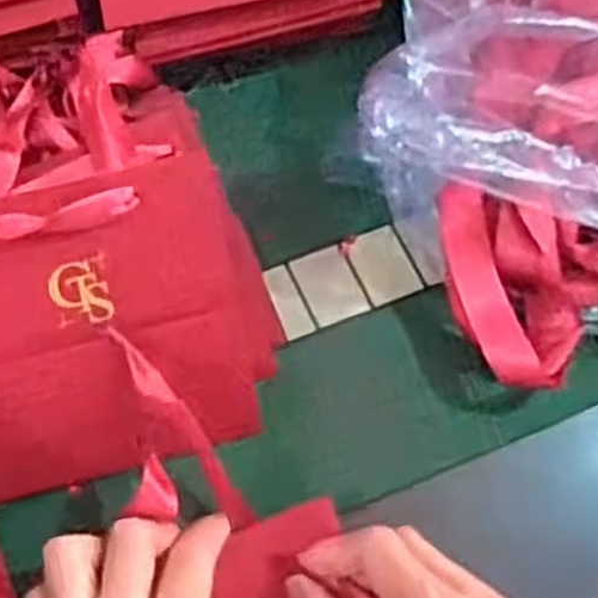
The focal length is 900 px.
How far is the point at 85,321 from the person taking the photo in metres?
0.40

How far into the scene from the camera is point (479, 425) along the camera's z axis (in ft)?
1.54

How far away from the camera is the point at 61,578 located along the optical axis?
1.161ft

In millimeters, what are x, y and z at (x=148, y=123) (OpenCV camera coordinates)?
(-74, -86, 430)

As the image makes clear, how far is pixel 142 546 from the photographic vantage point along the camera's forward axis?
0.37m

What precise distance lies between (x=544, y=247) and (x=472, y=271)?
0.04 metres

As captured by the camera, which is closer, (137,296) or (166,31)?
(137,296)

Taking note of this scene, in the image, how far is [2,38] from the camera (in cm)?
43.7

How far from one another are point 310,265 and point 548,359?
0.404 ft

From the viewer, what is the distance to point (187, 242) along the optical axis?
411mm

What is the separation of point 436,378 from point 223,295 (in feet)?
0.40

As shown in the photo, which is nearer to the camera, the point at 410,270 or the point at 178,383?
the point at 178,383

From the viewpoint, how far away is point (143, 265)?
16.04 inches

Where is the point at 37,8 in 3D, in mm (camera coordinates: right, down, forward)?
(-135, -150, 439)

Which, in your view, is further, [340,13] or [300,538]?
[340,13]

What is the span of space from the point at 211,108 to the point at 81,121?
110 mm

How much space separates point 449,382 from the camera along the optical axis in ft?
1.55

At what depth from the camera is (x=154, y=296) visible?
1.346 feet

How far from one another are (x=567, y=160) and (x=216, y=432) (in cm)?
19.6

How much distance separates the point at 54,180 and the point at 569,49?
0.25 meters

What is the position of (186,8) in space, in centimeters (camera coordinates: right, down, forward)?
(-5.8, -15.1, 45.3)
